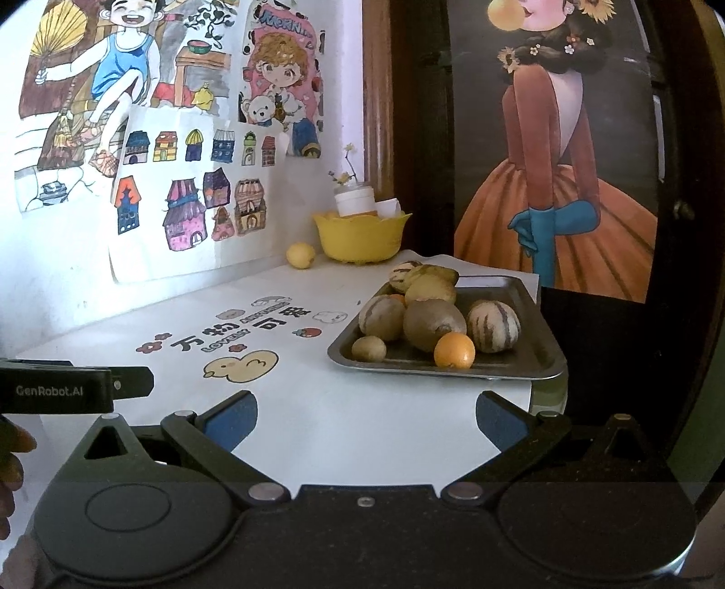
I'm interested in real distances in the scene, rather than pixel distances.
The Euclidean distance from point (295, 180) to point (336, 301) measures three hundred fifty-one millimetres.
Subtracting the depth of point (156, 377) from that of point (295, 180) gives four hundred twelve millimetres.
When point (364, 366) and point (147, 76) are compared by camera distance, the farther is point (147, 76).
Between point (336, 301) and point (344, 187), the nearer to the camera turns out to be point (336, 301).
